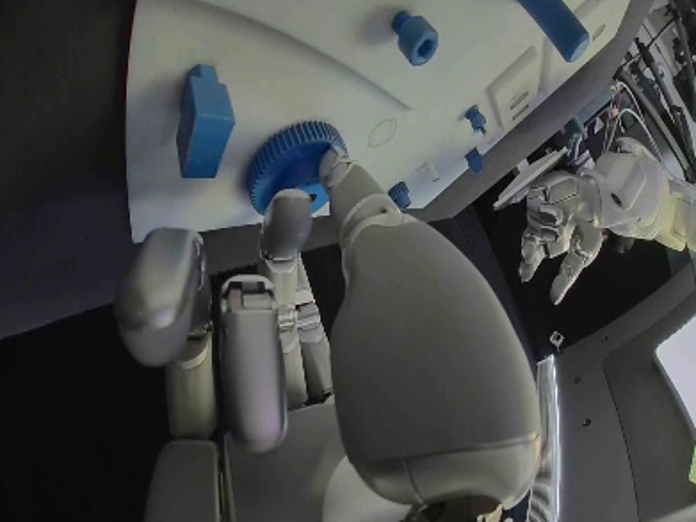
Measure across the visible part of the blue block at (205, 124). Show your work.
Actual span ≈ 3.0 cm
Opposite edges: (200, 178), (211, 66)
Apparent span = √((211 - 200)² + (178 - 66)²) = 113 px
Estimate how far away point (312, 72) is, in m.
0.09
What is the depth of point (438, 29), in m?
0.08
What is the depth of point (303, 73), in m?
0.09
